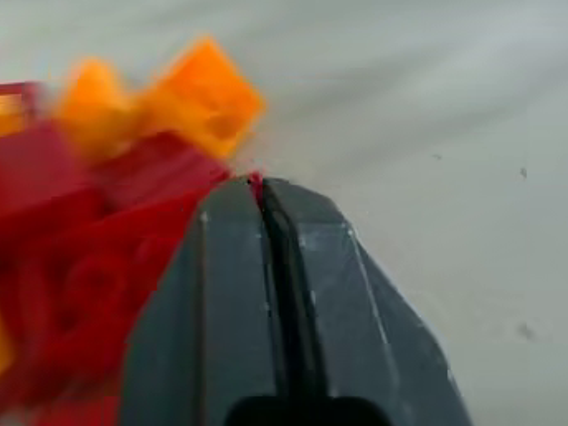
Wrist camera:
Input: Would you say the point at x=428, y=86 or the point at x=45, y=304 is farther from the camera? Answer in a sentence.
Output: The point at x=428, y=86 sits farther back.
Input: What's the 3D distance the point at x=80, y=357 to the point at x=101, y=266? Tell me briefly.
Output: ~2 centimetres
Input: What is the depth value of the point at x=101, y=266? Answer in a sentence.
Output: The camera is 14 centimetres from the point at x=101, y=266.
